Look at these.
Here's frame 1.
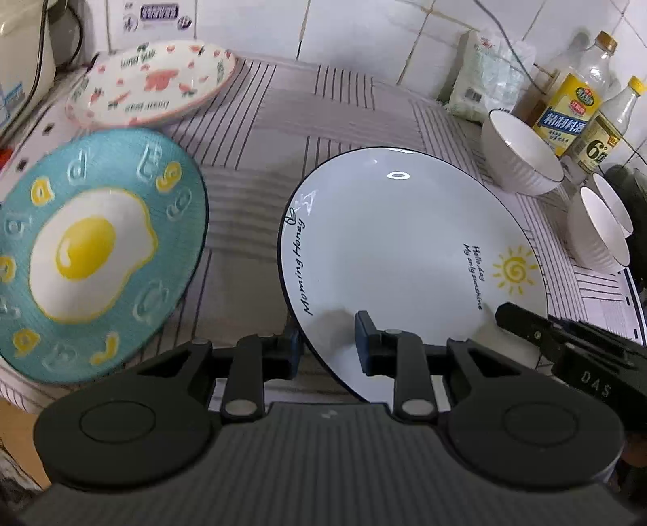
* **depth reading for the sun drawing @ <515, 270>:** 0.19 meters
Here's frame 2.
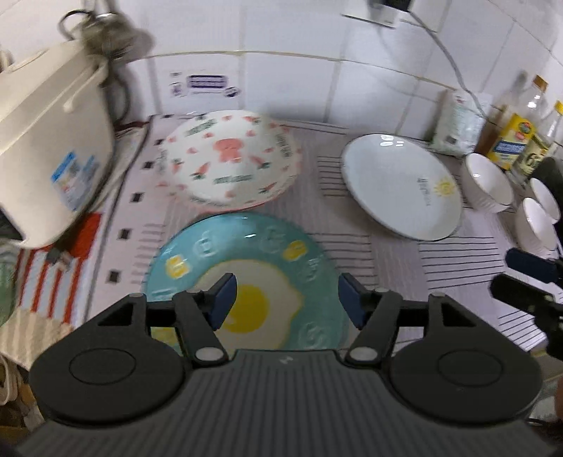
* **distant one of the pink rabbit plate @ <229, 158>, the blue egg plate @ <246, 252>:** the pink rabbit plate
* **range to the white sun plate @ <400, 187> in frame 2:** 0.36 meters
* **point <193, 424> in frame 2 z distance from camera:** 0.04 meters
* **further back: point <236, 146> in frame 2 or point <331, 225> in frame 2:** point <236, 146> in frame 2
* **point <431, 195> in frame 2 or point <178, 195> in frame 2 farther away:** point <431, 195> in frame 2
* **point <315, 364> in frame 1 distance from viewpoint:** 0.17 meters
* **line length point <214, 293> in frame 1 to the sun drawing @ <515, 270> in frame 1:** 0.21 meters
